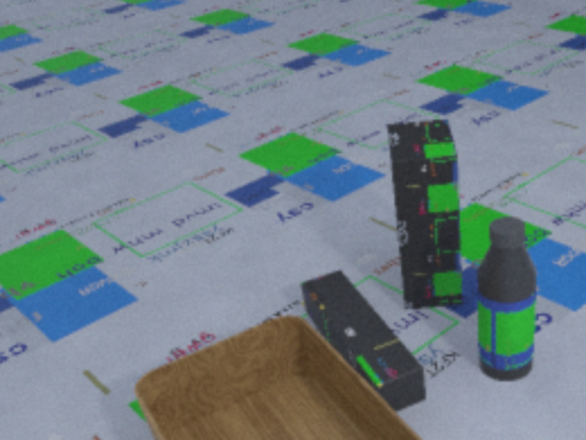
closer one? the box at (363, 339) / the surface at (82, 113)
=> The box at (363, 339) is nearer the lens.
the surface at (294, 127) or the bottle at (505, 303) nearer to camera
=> That would be the bottle at (505, 303).
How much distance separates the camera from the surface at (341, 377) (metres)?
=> That's 0.609 meters.
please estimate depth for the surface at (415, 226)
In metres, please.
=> I'd say 0.712 meters.
